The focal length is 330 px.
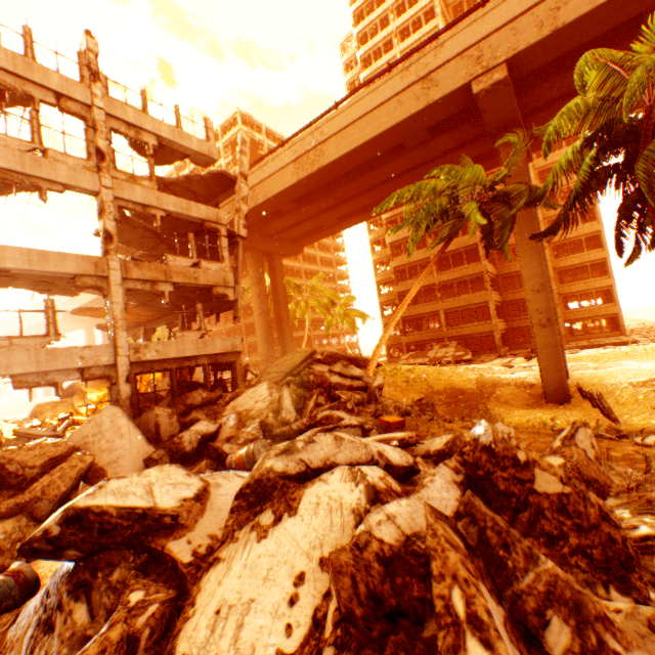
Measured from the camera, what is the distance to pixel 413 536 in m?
2.12

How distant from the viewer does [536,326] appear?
18.8 metres

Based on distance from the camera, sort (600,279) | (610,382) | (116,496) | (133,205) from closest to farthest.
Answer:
(116,496), (133,205), (610,382), (600,279)

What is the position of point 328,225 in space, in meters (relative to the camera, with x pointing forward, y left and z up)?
(34.81, -0.05, 10.82)

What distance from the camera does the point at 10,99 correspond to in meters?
11.1

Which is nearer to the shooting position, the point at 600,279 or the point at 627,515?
the point at 627,515

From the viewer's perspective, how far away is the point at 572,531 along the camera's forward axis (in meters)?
2.61

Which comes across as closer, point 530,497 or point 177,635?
point 177,635

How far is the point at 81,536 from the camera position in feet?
11.1

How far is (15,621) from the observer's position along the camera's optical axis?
352 cm

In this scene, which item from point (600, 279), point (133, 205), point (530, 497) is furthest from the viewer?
point (600, 279)

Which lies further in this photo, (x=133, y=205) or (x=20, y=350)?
(x=133, y=205)

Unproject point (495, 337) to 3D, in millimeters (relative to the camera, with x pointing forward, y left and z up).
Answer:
(32344, -16627, -960)

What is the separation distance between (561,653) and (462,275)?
35680mm

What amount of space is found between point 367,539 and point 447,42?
23397 millimetres

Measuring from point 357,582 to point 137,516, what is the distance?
2.99m

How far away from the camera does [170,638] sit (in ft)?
8.30

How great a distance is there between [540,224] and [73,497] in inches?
1621

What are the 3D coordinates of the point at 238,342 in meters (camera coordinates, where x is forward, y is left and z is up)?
(15.06, 4.07, -0.68)

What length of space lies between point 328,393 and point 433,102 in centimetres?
1831

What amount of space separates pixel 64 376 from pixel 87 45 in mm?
11814

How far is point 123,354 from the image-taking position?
1116cm

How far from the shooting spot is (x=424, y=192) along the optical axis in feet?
44.4
